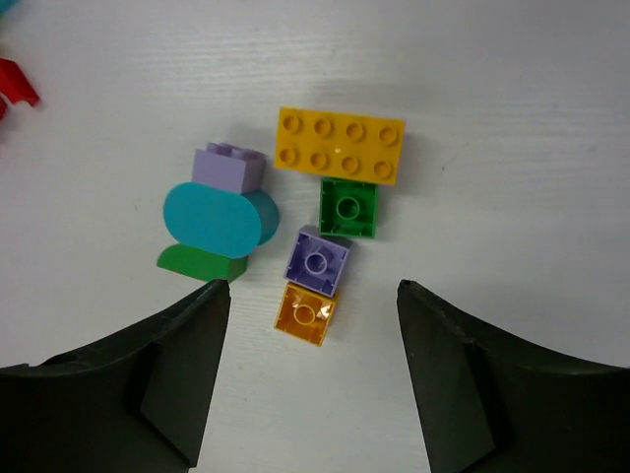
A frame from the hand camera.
Say the depth of pixel (109, 51).
1. 12.0cm
2. 36.6cm
3. 25.3cm
4. 17.4cm
3.
How far does pixel (343, 20) lie from the point of view of this shot?
1. 21.7cm
2. 47.2cm
1.
Distance of pixel (349, 315) from the lens?
1. 54.6cm
2. 11.5cm
3. 25.0cm
3.
am i right that pixel (545, 246) is further from camera than pixel (121, 231)
1. Yes
2. No
2.
Pixel (98, 273) farther than pixel (225, 299) by?
1. 13.9cm
2. 26.3cm
1.
